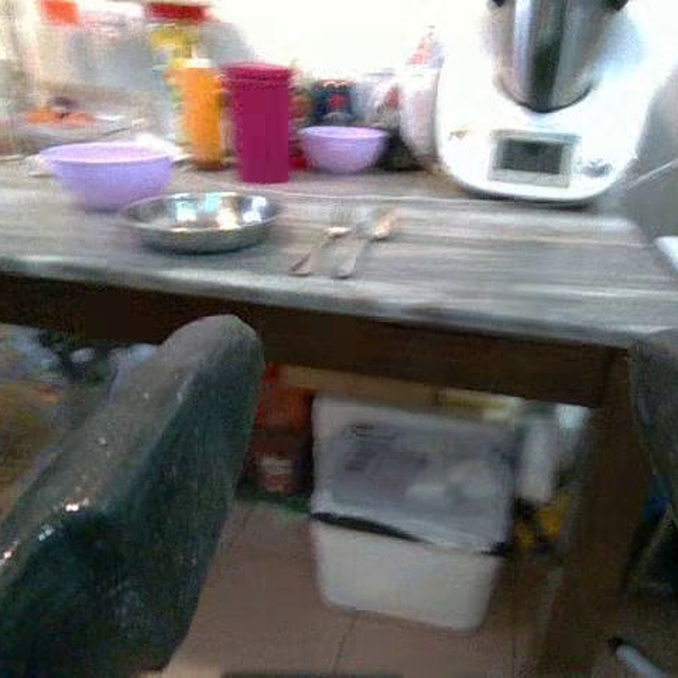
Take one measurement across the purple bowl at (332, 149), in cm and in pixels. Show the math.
Real span ≈ 13.0 cm
Opposite edges: (302, 149), (383, 149)
Span in pixels = 383 − 302 = 81 px
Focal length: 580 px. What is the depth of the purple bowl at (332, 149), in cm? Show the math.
Depth = focal length × real span ÷ span in pixels = 580 × 13.0 ÷ 81 = 93.1 cm
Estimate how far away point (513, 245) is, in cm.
63.1
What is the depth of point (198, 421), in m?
0.07
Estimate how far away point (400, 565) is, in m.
0.88
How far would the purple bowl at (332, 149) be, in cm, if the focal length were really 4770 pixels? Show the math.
Depth = focal length × real span ÷ span in pixels = 4770 × 13.0 ÷ 81 = 765.6 cm
